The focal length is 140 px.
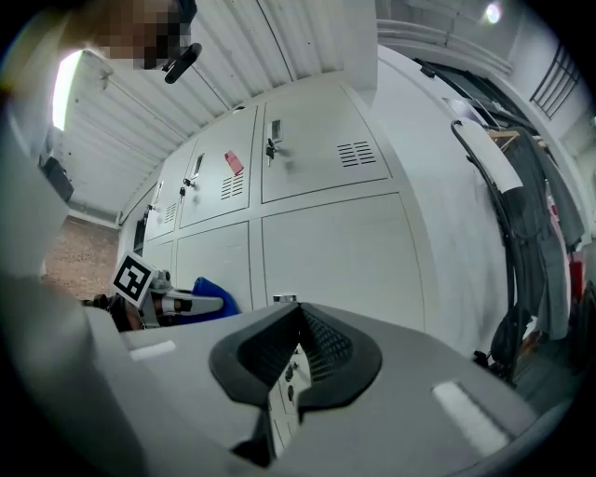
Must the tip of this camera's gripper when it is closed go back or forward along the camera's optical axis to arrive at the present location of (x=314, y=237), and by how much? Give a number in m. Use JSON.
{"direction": "forward", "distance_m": 0.129}

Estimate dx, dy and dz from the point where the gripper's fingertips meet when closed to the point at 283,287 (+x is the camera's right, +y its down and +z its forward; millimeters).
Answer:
(-20, 35, 123)

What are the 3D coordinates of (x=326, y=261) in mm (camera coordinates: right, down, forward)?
(43, 41, 221)

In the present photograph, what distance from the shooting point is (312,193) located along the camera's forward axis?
0.254 m

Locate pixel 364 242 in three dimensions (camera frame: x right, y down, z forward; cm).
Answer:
(10.3, 1.1, 21.1)

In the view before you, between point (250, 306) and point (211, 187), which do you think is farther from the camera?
point (211, 187)

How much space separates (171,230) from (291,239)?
40.1cm

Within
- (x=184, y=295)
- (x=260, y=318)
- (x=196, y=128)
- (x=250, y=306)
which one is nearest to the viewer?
(x=260, y=318)

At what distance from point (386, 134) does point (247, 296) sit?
17.49 inches

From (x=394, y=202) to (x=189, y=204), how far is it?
1.669 ft

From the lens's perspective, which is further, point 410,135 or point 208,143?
point 208,143

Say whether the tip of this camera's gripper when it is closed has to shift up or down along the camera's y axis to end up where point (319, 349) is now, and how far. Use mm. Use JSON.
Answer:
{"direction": "down", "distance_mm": 21}

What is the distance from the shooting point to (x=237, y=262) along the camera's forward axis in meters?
0.264

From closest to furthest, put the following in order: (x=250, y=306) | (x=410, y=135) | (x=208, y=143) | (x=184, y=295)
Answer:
(x=184, y=295), (x=250, y=306), (x=410, y=135), (x=208, y=143)

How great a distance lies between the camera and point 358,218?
22.2cm

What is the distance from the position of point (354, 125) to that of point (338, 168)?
13.7 cm

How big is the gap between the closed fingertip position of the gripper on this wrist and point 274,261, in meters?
0.143

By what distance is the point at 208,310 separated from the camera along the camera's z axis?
200 mm

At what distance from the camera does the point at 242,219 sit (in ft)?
0.927

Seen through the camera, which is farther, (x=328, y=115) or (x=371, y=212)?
(x=328, y=115)

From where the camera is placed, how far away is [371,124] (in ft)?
0.840

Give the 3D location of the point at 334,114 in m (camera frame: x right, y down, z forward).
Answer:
(0.090, -0.310, 0.288)

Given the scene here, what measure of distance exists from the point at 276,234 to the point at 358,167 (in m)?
0.201

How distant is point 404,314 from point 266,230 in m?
0.274

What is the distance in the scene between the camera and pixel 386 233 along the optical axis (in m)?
0.205

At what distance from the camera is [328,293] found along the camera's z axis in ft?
0.685

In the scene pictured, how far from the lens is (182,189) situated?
0.327 m
